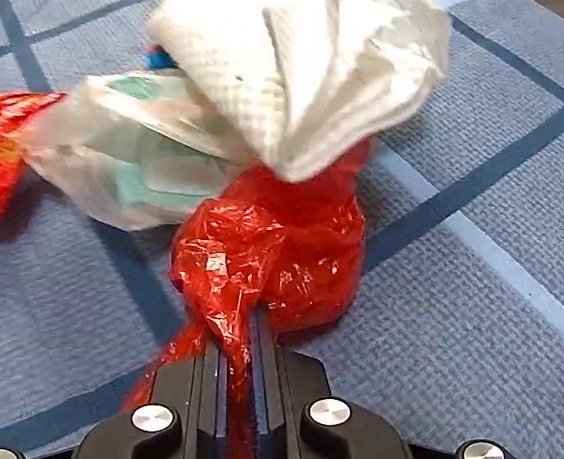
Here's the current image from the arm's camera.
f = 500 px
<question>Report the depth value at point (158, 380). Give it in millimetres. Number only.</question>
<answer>92</answer>
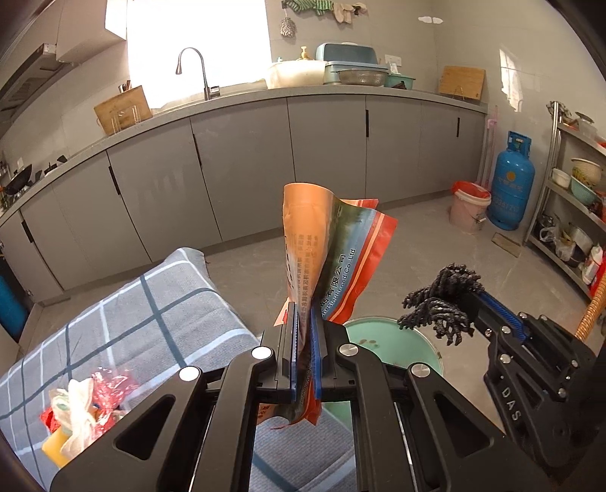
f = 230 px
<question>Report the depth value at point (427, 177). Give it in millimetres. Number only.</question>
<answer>1364</answer>
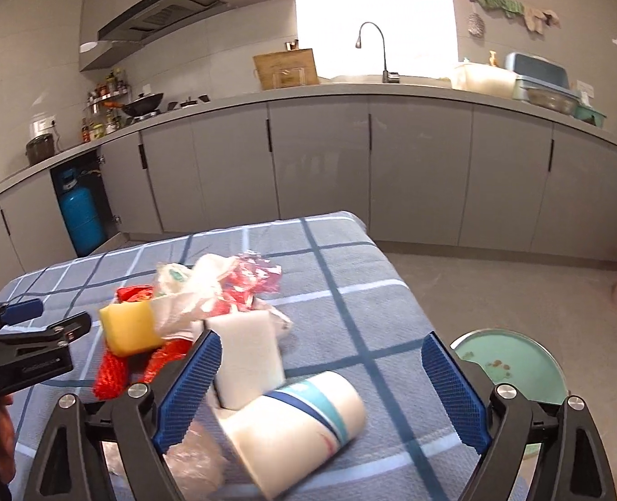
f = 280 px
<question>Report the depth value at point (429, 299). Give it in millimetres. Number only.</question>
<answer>1016</answer>
